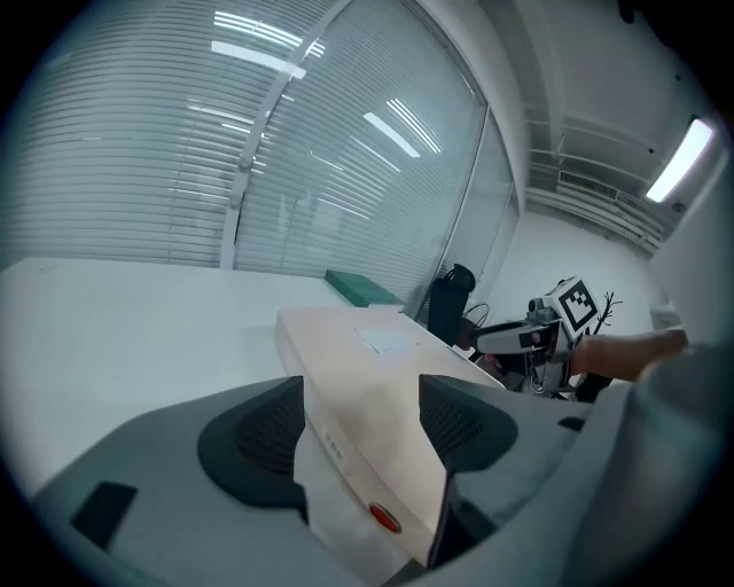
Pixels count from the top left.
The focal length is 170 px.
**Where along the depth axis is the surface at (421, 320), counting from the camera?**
Around 122.3 cm.

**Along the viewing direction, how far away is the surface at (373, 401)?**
13.2 cm or so.

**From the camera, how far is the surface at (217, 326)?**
The camera is 21.5 cm from the surface at (217, 326).

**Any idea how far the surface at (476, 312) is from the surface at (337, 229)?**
Estimated: 171.4 cm.

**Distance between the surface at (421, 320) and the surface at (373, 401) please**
It's about 116.4 cm.

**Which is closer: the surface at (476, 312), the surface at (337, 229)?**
Should be the surface at (337, 229).

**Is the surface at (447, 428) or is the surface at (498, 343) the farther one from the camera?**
Looks like the surface at (498, 343).

